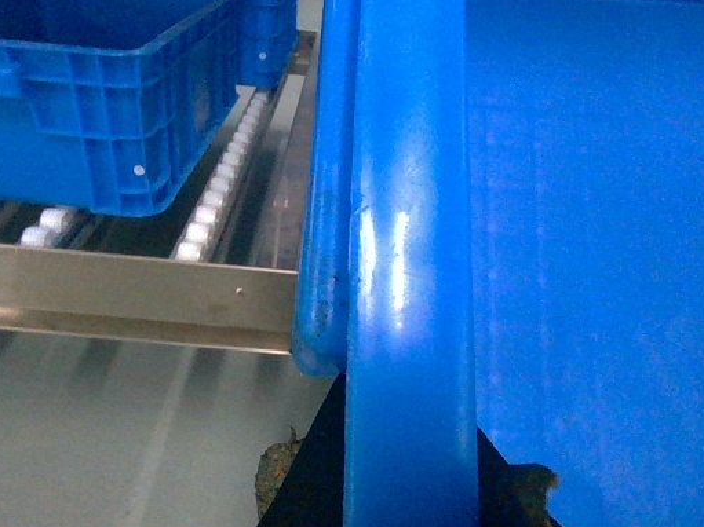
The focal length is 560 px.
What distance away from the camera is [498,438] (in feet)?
0.68

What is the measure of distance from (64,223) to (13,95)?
0.440 ft

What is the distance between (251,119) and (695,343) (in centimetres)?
72.4

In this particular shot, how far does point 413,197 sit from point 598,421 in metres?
0.18

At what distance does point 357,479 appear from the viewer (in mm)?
63

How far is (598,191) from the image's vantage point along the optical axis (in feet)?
0.81

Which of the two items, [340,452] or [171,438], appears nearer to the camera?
[340,452]

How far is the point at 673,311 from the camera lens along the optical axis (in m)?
0.23

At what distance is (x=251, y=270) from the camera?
1.583ft

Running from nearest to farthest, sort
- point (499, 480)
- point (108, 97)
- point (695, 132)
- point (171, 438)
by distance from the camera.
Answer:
point (499, 480), point (695, 132), point (108, 97), point (171, 438)

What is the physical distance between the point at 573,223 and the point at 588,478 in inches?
4.06

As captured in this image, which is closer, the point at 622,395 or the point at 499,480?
the point at 499,480

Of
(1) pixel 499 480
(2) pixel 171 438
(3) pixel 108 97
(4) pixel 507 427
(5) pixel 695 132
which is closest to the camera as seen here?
(1) pixel 499 480

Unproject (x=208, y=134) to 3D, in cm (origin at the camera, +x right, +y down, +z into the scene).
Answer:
(-18.6, -16.9, 72.0)

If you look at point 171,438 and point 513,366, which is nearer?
point 513,366

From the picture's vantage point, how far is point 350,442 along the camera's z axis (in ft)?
0.21

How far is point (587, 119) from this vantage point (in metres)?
0.26

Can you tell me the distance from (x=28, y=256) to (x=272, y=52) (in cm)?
57.7

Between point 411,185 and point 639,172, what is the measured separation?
21.9 centimetres

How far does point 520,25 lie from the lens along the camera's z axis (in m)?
0.28

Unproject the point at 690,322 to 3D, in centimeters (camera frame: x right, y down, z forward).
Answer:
(13.9, 2.4, 23.2)

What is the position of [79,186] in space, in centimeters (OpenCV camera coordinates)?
(-26.9, -7.6, 54.0)

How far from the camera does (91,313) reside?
50.9 cm
